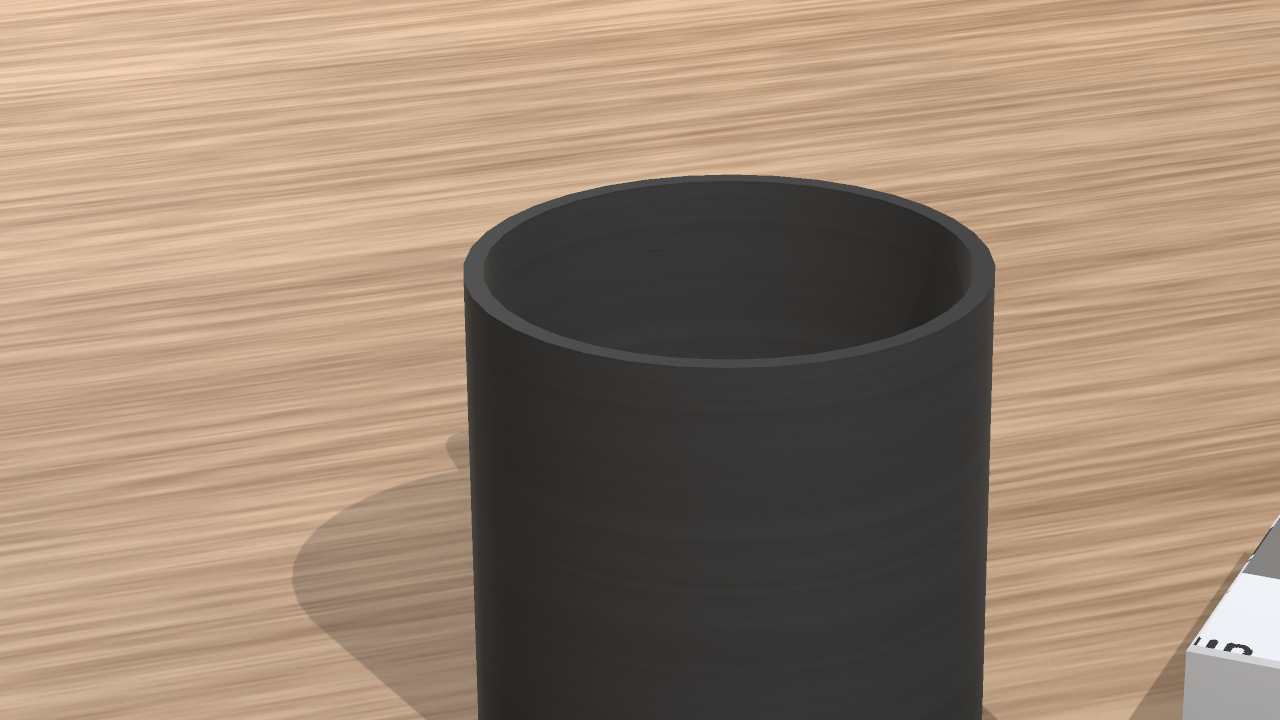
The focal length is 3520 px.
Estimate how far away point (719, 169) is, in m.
0.794
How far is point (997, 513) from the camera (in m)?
0.625
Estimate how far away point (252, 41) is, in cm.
88.6
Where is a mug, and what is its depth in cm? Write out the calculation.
Position in the image: (732, 469)
Opposite edges: (469, 446), (989, 446)
Size in the image = 989 - 469 = 520 px
Actual size ≈ 7.7 cm
Depth = focal length · actual size / size in the image = 3520 · 7.7 / 520 = 52.1 cm
